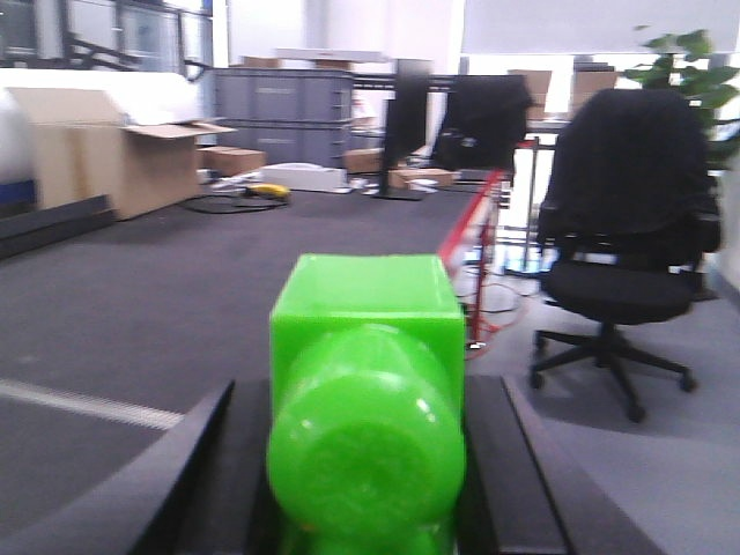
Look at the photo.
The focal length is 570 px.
The camera is separated from the spot at pixel (x=20, y=330) by 0.905 m.
The camera is separated from the spot at pixel (x=645, y=434) by 2.032 m.
The camera is separated from the spot at pixel (x=304, y=235) by 1.452 m.
The camera is separated from the spot at pixel (x=367, y=402) by 0.079 m.
